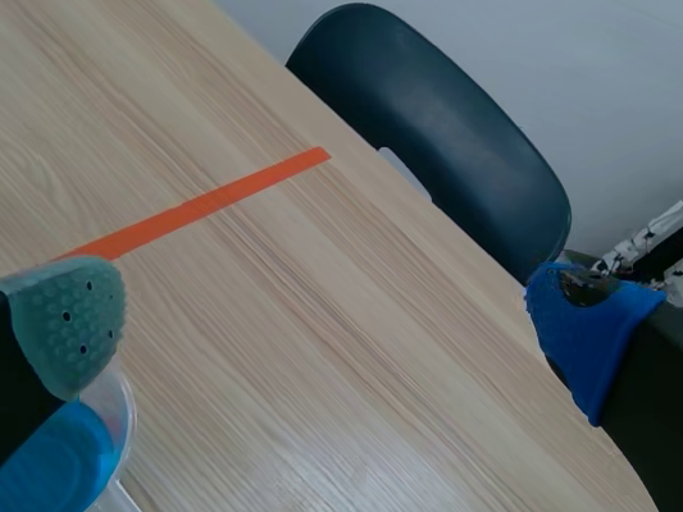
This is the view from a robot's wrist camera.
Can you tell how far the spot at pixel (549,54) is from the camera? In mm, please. 1150 mm
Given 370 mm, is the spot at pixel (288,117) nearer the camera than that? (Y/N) N
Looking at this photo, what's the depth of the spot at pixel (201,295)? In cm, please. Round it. 38 cm
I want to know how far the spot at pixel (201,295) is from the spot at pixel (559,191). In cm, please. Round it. 40 cm
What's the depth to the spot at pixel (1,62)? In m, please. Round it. 0.45 m
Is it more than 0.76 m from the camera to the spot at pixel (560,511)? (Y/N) N
